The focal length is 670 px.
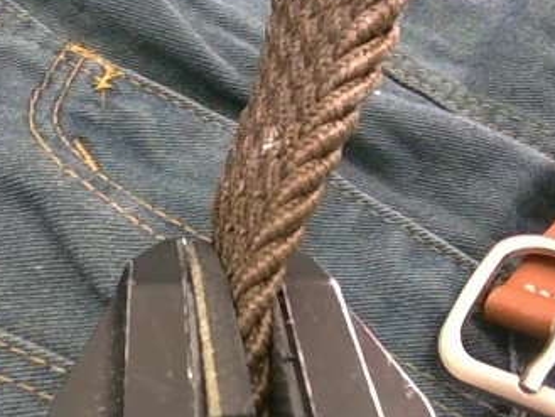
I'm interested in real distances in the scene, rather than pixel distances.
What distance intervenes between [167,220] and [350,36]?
0.089 metres

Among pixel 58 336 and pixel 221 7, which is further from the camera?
pixel 221 7

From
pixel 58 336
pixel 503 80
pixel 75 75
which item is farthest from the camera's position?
pixel 503 80

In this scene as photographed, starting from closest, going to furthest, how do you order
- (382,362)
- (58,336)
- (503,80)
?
(382,362) → (58,336) → (503,80)

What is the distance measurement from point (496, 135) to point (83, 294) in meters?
0.120

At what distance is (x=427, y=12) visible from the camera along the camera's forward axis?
0.733 ft

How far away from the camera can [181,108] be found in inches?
6.71

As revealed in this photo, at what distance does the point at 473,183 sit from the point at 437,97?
31 mm

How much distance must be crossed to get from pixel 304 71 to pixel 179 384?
0.121ft

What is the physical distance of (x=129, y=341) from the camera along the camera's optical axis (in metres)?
0.065

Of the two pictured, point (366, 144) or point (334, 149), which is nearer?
point (334, 149)

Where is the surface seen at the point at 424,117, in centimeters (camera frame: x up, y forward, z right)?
(2.4, 18.7, 3.9)

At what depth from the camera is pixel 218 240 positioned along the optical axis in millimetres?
83

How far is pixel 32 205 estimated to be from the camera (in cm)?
14.7

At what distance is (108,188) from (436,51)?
114 mm

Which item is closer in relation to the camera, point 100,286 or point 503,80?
point 100,286

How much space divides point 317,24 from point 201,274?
0.031 meters

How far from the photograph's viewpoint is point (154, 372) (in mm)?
62

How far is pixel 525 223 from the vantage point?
181 mm

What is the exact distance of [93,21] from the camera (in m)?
0.176

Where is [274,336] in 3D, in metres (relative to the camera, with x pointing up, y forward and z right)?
(-0.013, 0.070, -0.001)

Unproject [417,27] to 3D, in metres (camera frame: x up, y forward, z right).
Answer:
(0.056, 0.217, 0.043)

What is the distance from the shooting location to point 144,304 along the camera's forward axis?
6.9 cm
